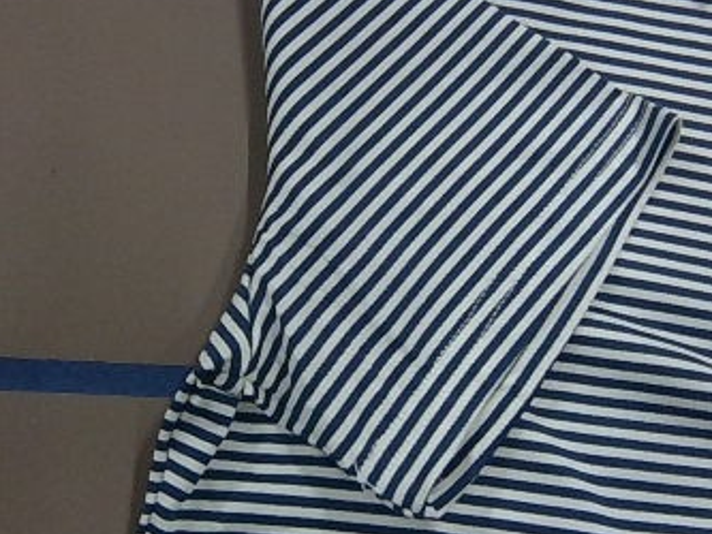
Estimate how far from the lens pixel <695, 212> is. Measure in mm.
340
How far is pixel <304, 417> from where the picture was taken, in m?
0.300
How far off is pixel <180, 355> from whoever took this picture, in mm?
309
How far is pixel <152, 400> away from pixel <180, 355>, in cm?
1.6
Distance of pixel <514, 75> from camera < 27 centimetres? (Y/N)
N.
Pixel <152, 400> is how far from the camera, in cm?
30.4
